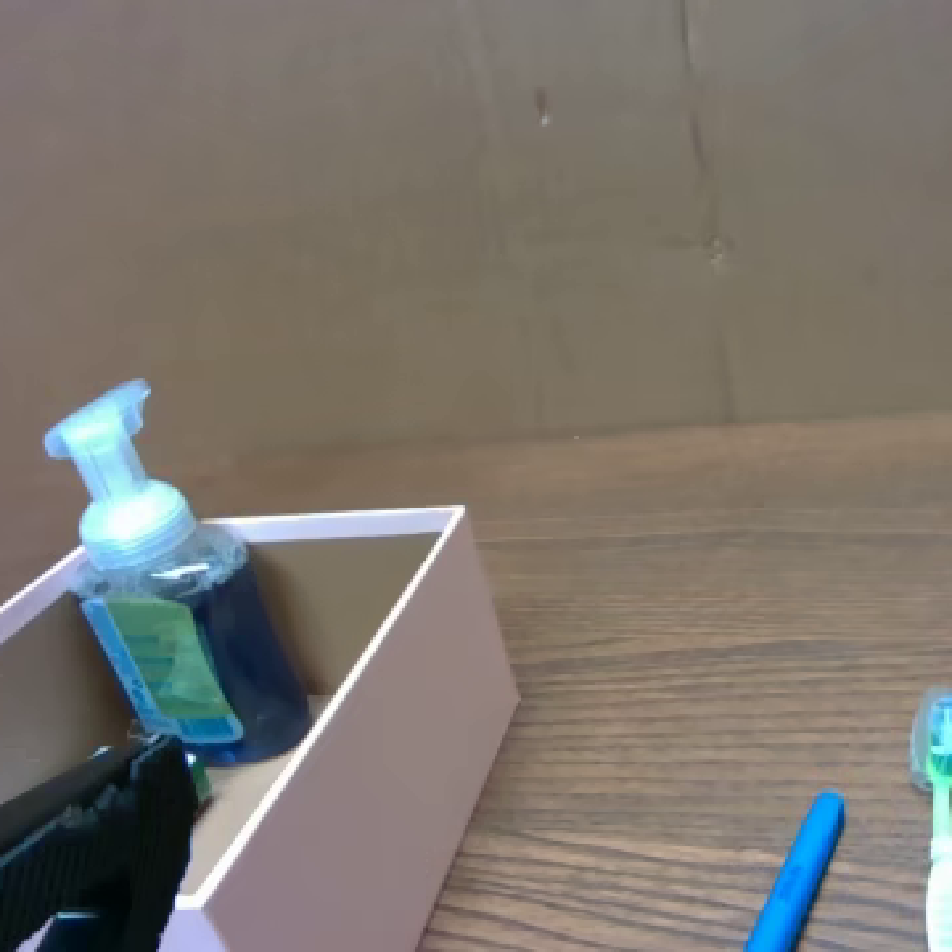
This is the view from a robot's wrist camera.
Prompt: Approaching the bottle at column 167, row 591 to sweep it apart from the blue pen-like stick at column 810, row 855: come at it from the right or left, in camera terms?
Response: right

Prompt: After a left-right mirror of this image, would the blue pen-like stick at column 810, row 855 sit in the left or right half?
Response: left

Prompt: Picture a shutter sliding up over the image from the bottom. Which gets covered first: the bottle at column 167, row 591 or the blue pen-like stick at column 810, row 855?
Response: the blue pen-like stick

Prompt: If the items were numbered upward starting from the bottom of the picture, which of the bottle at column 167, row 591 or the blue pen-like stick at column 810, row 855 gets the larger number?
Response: the bottle

